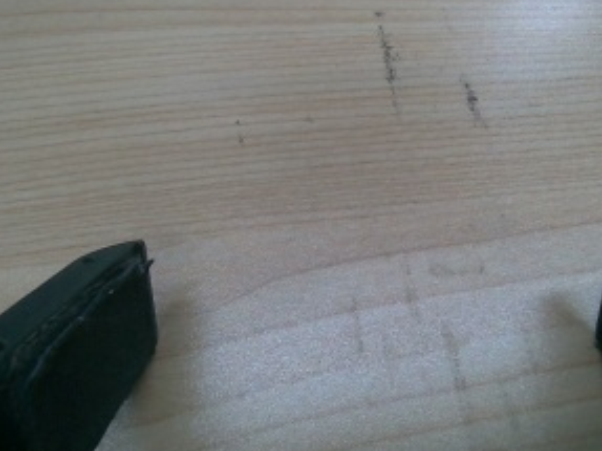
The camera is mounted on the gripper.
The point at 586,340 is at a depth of 9.3 centimetres.
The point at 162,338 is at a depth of 10.0 centimetres.
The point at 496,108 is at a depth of 12.3 centimetres.
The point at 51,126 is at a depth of 13.0 centimetres.
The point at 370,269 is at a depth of 10.4 centimetres.
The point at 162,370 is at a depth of 9.7 centimetres.
